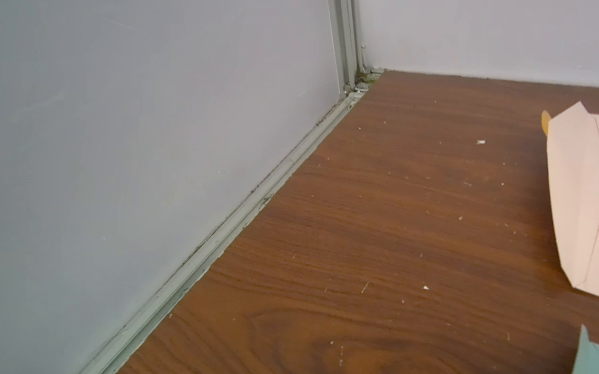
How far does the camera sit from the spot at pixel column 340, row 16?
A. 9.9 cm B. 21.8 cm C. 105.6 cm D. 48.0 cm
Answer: D. 48.0 cm
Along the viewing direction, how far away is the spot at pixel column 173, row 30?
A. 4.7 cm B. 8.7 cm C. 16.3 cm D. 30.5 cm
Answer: D. 30.5 cm
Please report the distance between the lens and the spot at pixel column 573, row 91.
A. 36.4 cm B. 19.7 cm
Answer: A. 36.4 cm
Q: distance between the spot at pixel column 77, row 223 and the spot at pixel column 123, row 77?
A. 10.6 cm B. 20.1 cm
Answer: A. 10.6 cm
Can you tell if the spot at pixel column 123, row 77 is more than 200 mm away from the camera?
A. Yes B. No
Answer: A. Yes
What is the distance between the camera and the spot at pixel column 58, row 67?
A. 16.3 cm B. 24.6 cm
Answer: B. 24.6 cm
